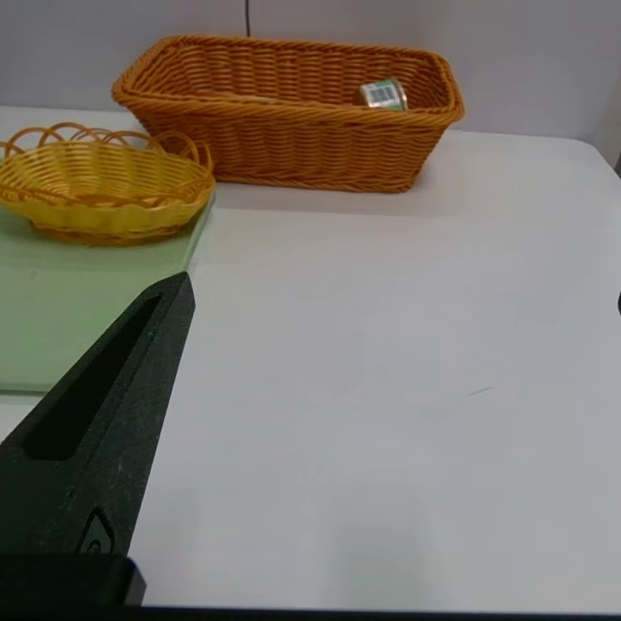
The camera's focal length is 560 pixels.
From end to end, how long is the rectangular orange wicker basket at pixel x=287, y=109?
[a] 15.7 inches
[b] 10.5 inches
b
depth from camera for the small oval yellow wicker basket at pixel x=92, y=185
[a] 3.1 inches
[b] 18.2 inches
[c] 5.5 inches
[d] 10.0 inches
b
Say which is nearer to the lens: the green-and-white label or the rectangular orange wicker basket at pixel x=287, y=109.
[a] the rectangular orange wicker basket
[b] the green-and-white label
a
